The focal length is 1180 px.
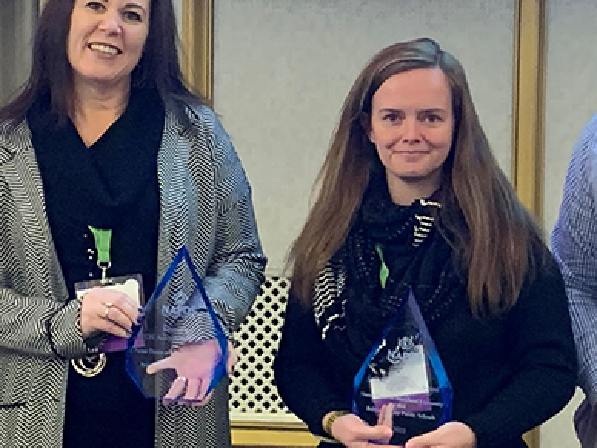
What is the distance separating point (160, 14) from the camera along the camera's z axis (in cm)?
200

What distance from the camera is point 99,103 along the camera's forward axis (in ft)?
6.53

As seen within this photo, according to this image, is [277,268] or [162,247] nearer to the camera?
[162,247]

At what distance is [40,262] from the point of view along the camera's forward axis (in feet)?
6.23

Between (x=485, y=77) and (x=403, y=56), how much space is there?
266cm

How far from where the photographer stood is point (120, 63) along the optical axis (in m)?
1.93

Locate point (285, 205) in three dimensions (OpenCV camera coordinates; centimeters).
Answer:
(-5, -7, 459)

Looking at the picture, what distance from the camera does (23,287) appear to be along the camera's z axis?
75.8 inches

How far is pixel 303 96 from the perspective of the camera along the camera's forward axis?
455 centimetres

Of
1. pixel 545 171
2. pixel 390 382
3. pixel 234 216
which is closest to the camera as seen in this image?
pixel 390 382

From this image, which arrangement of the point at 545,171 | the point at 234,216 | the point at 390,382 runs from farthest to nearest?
the point at 545,171, the point at 234,216, the point at 390,382

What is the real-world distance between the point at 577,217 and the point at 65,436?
980 mm

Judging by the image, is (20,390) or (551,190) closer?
(20,390)

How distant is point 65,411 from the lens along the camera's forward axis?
6.17ft

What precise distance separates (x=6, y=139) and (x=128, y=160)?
0.66 feet

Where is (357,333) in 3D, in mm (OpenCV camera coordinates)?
(92, 169, 1826)

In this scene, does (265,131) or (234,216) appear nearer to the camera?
(234,216)

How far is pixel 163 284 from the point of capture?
6.03ft

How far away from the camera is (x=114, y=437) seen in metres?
1.89

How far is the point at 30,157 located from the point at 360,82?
1.79ft

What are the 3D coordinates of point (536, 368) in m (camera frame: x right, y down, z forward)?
(0.36, 0.22, 1.80)

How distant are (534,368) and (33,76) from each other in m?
0.95

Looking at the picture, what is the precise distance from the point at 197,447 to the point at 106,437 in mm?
158
